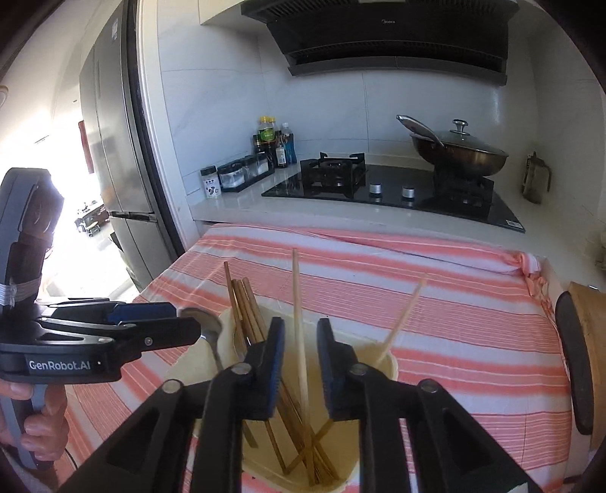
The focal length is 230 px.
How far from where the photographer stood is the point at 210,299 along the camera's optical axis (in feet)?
1.344

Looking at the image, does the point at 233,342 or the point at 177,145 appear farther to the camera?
the point at 177,145

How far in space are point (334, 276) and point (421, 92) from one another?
2.755ft

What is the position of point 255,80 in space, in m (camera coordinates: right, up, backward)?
(-0.201, 0.845, -0.831)

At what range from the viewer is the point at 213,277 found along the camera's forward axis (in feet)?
1.526

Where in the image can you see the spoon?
(206, 322)

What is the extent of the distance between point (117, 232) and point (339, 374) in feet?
5.486

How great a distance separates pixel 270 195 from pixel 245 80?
631 mm

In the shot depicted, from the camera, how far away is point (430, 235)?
41.2cm

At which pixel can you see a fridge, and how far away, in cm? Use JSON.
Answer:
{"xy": [113, 152], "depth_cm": 70.1}

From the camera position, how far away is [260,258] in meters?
0.498

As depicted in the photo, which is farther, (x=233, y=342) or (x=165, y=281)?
(x=165, y=281)

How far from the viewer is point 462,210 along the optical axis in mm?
469

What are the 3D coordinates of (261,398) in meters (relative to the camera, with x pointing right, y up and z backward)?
(-0.012, -0.045, -0.067)

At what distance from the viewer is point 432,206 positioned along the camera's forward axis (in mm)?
496

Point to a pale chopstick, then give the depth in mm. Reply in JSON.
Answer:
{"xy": [297, 296], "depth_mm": 370}

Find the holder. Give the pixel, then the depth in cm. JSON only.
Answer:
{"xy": [390, 364], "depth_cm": 14.9}

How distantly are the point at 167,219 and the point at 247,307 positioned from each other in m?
0.676

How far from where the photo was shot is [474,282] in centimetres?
34.5

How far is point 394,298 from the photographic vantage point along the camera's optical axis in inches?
13.90

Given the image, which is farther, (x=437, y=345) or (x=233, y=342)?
(x=437, y=345)
